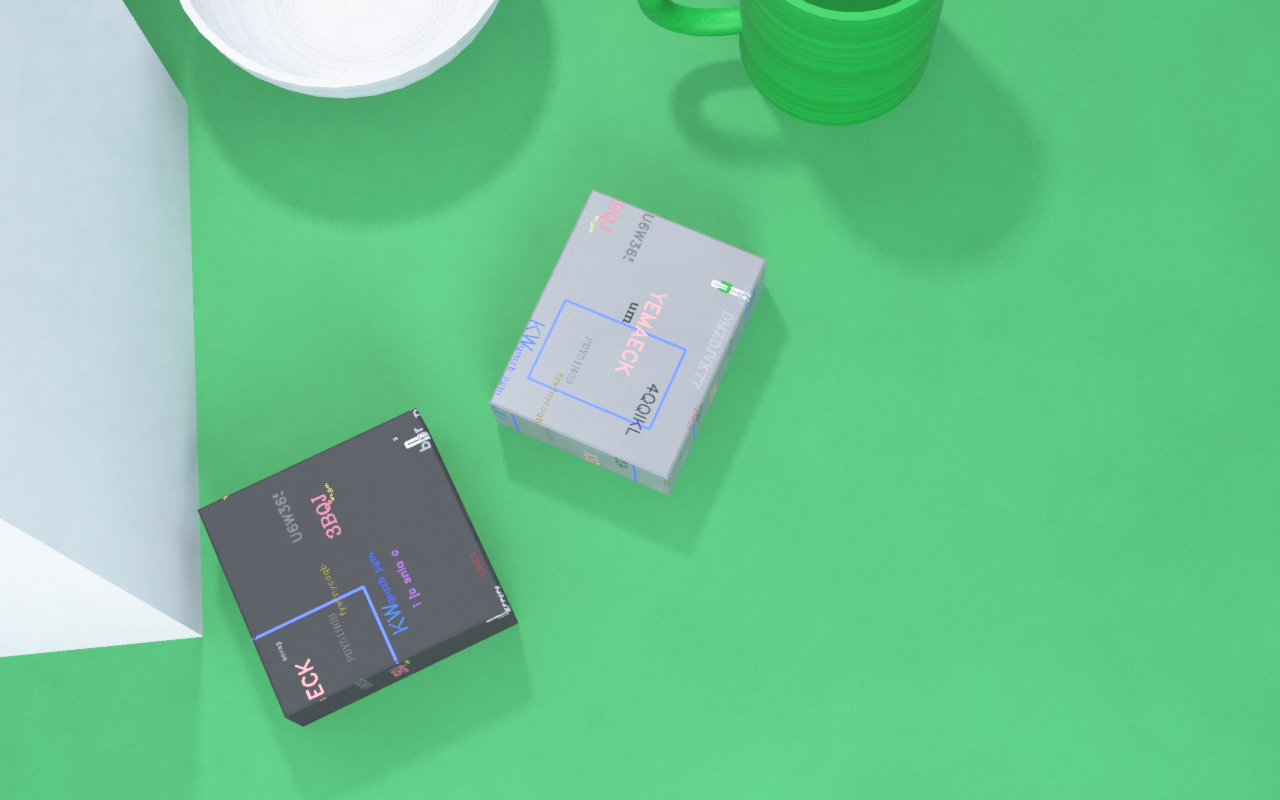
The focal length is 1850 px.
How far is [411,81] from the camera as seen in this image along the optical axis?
2.132 feet

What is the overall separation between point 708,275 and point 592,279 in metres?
0.040

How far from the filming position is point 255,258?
0.670 metres

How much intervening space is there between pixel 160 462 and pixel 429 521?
0.089 metres

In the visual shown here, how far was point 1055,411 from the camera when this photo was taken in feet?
2.113

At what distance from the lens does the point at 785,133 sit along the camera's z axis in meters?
0.677

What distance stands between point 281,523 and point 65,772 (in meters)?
0.113

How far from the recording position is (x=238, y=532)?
0.612 m

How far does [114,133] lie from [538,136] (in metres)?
0.160

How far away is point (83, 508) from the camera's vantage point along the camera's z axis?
1.696 ft

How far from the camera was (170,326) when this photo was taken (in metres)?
0.631

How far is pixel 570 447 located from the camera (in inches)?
25.02

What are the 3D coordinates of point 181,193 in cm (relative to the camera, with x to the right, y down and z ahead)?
(-16.5, -7.4, 66.6)

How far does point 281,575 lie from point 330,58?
0.657ft

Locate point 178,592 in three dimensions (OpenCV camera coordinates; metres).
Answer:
(-0.151, 0.063, 0.607)

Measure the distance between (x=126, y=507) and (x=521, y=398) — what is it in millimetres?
137

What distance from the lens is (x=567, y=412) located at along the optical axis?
0.623 m

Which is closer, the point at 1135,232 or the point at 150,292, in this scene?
the point at 150,292

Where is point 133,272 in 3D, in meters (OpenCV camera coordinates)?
(-0.162, -0.041, 0.592)
